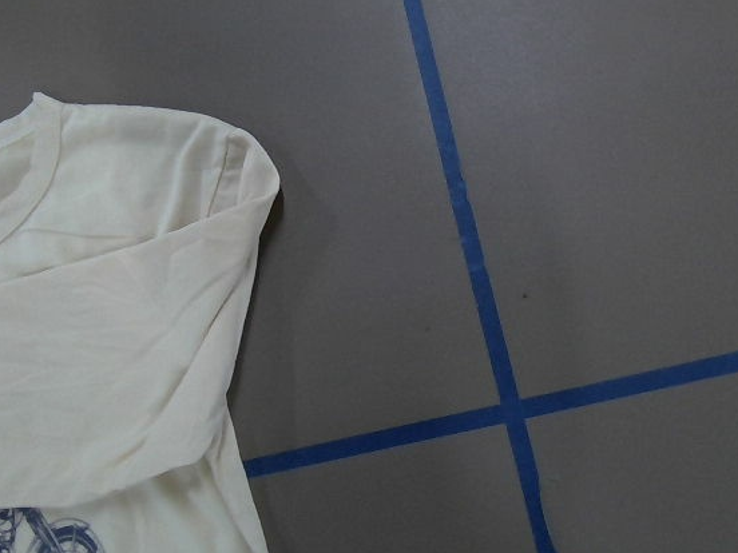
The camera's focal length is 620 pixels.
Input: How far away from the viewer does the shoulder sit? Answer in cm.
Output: 36.0 centimetres
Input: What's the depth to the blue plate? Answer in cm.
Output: I don't see the blue plate anywhere in the frame.
